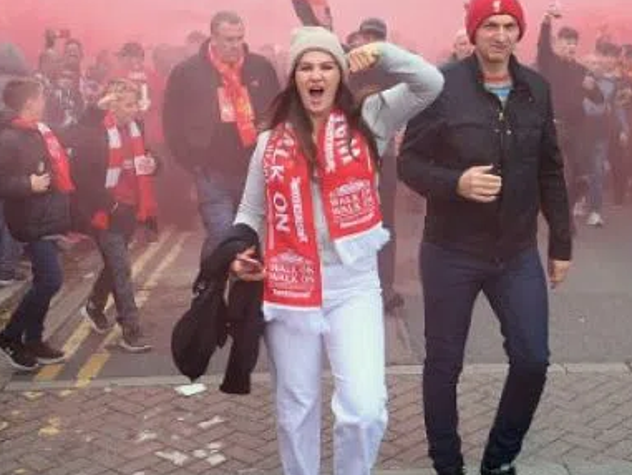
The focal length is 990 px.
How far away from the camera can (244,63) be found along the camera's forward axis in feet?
22.5

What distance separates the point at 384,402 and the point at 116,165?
3468 millimetres

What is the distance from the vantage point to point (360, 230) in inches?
142

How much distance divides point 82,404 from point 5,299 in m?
2.41

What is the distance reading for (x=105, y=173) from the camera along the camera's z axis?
643 cm

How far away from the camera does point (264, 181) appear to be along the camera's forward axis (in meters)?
3.72

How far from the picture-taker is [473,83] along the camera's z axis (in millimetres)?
3911

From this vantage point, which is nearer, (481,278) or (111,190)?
(481,278)

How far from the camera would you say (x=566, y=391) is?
5.53 meters

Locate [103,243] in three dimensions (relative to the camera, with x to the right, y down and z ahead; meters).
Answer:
(-1.37, 0.04, 6.50)

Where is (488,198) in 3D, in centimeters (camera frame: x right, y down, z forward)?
(65, -15, 367)

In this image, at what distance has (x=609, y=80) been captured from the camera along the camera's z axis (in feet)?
39.1

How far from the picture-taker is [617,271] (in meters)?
8.72

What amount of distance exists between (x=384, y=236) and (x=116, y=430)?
2205mm

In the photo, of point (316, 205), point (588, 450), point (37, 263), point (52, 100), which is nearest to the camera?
point (316, 205)

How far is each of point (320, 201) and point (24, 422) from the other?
2.58 meters

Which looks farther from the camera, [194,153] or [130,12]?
[130,12]

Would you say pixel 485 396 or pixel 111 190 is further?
pixel 111 190

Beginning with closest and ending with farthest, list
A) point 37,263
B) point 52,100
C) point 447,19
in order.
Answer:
point 37,263 → point 52,100 → point 447,19

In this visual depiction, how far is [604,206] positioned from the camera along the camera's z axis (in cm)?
1237

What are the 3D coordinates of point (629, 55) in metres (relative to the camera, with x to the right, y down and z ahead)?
(4.23, -2.45, 13.10)

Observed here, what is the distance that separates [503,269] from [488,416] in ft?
4.81

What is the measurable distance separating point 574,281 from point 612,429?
138 inches
